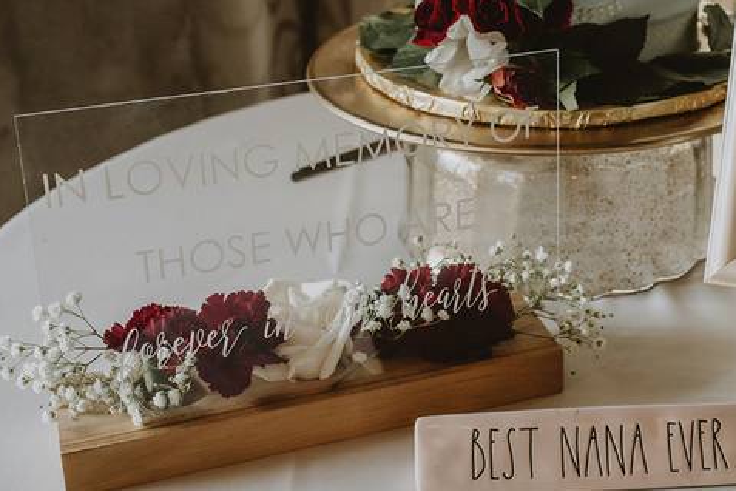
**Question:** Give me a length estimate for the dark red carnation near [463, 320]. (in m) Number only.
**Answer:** 0.080

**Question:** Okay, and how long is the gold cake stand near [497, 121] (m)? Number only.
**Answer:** 0.247

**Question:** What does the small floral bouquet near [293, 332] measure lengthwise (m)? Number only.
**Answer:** 0.327

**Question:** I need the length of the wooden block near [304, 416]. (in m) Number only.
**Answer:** 0.284

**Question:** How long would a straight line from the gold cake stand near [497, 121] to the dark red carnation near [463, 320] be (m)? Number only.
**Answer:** 0.124

